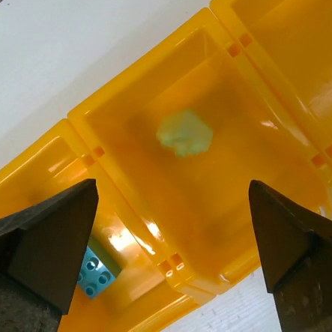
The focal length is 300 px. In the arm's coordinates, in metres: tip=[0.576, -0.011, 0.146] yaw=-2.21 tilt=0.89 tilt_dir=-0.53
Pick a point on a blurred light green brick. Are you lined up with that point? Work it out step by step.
Blurred light green brick: pixel (184, 132)
Spot straight below the gripper: (195, 172)
Gap right in the image ≈ -0.008 m
Gap up in the image ≈ 0.036 m
Image right, in the arm's axes = (cos(yaw), sin(yaw)) = (cos(-2.21), sin(-2.21)) = (-0.597, -0.803)
Image up, in the arm's axes = (-sin(yaw), cos(yaw)) = (0.803, -0.597)
Move = gap right * image right + gap up * image up = -0.008 * (-0.597, -0.803) + 0.036 * (0.803, -0.597) = (0.034, -0.015) m
Target = tip + move = (0.576, -0.011) + (0.034, -0.015) = (0.610, -0.026) m
Distance to move = sqrt(0.034^2 + (-0.015)^2) = 0.037 m
Lined up (within 0.02 m)? 0.037 >= 0.02, so no
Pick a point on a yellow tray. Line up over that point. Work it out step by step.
Yellow tray: pixel (124, 190)
Spot straight below the gripper: (195, 172)
Gap right in the image ≈ -0.040 m
Gap up in the image ≈ -0.007 m
Image right, in the arm's axes = (cos(yaw), sin(yaw)) = (cos(-2.21), sin(-2.21)) = (-0.597, -0.803)
Image up, in the arm's axes = (-sin(yaw), cos(yaw)) = (0.803, -0.597)
Move = gap right * image right + gap up * image up = -0.040 * (-0.597, -0.803) + (-0.007) * (0.803, -0.597) = (0.018, 0.036) m
Target = tip + move = (0.576, -0.011) + (0.018, 0.036) = (0.594, 0.025) m
Distance to move = sqrt(0.018^2 + 0.036^2) = 0.040 m
Lined up before the move (within 0.02 m)? 0.040 >= 0.02, so no
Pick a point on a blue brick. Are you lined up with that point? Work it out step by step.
Blue brick: pixel (96, 272)
Spot straight below the gripper: (195, 172)
Gap right in the image ≈ -0.087 m
Gap up in the image ≈ -0.089 m
Image right, in the arm's axes = (cos(yaw), sin(yaw)) = (cos(-2.21), sin(-2.21)) = (-0.597, -0.803)
Image up, in the arm's axes = (-sin(yaw), cos(yaw)) = (0.803, -0.597)
Move = gap right * image right + gap up * image up = -0.087 * (-0.597, -0.803) + (-0.089) * (0.803, -0.597) = (-0.020, 0.123) m
Target = tip + move = (0.576, -0.011) + (-0.020, 0.123) = (0.556, 0.112) m
Distance to move = sqrt((-0.020)^2 + 0.123^2) = 0.125 m
Lined up (within 0.02 m)? 0.125 >= 0.02, so no
